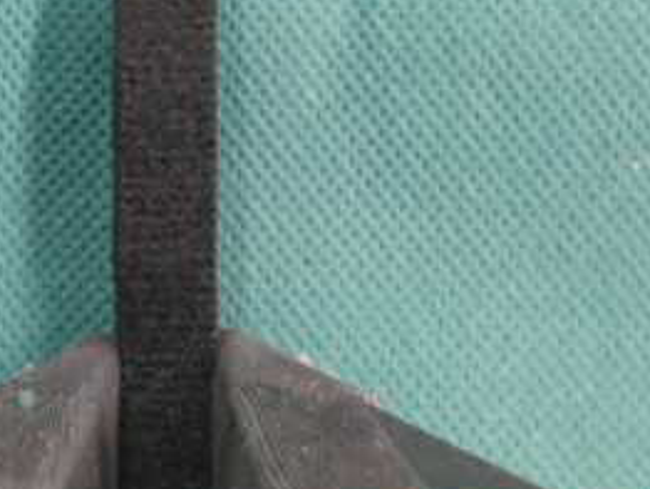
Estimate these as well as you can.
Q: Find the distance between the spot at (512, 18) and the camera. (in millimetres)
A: 154 mm
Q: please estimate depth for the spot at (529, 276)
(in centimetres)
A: 15.3 cm
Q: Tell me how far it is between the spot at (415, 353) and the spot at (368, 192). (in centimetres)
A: 1.6 cm
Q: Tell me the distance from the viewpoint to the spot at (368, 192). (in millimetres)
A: 151 mm
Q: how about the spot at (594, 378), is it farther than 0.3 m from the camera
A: no
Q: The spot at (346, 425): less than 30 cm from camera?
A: yes
